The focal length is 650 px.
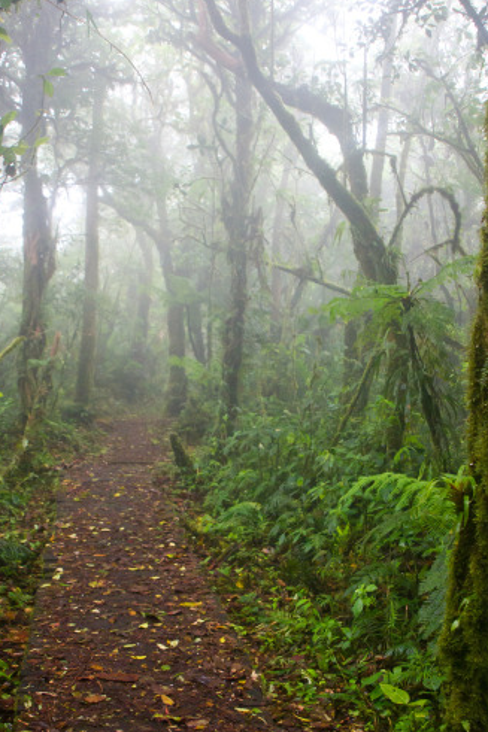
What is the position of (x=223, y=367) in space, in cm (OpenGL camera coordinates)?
(-35, -4, -1089)

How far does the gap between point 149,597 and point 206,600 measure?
459 millimetres

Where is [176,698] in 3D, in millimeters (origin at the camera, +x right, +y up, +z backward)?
(-391, -1942, -3681)

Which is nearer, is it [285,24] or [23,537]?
[23,537]

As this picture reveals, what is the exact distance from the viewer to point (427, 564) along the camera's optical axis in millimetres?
4488

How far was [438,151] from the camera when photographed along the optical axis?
28.7m

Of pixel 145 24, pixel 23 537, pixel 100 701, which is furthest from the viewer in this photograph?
pixel 145 24

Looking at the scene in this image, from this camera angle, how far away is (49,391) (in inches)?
455

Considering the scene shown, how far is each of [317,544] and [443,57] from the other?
2178 cm

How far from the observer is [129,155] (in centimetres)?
1755

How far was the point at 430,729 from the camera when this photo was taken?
322cm

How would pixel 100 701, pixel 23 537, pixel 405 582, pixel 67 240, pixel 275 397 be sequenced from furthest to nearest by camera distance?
pixel 67 240 → pixel 275 397 → pixel 23 537 → pixel 405 582 → pixel 100 701

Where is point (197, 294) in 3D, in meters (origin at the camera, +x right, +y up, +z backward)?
(-1.13, 1.71, -15.85)

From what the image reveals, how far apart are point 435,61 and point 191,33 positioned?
8242 millimetres

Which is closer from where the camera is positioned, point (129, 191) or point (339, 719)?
point (339, 719)

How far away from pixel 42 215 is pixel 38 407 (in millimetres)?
5070

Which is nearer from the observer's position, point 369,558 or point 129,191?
point 369,558

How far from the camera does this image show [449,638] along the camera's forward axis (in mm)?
2455

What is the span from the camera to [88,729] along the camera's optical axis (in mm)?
3314

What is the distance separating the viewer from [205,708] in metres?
3.60

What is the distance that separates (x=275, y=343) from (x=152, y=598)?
673cm

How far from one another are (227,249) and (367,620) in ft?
26.0

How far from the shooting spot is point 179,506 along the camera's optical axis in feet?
26.0
